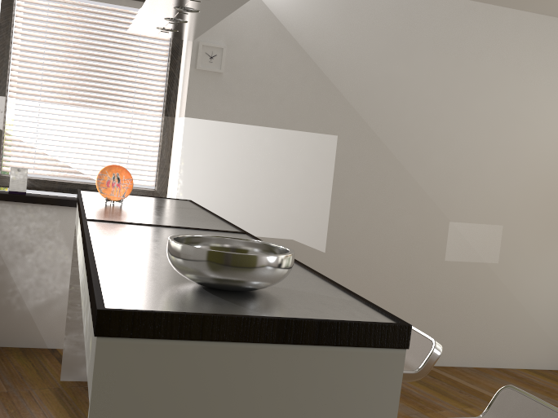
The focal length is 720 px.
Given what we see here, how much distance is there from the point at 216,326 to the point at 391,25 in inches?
163

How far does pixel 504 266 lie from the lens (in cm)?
563

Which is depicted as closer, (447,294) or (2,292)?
(2,292)

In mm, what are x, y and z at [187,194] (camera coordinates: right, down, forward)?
(-619, -99, 4878)

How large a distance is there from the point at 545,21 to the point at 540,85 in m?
0.48

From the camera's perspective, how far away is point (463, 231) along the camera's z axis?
5497mm

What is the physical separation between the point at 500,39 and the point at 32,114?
3410mm

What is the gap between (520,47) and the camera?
547 cm

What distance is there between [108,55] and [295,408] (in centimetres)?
392

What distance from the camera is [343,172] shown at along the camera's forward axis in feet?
17.0

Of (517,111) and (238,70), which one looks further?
(517,111)

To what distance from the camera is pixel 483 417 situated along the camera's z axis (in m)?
2.19

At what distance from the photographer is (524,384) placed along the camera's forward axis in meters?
5.34

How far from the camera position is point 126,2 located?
4.91 metres

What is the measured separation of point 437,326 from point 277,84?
220cm

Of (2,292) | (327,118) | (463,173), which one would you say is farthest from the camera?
(463,173)

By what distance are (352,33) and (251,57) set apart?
754 millimetres

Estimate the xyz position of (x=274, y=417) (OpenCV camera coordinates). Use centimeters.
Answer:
(-1, 43, 149)

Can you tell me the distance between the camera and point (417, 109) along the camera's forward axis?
17.3 feet

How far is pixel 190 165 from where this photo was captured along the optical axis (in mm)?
4861

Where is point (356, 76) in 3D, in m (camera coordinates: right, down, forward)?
(0.55, -0.94, 5.13)

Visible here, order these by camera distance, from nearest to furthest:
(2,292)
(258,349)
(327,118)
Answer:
(258,349) < (2,292) < (327,118)
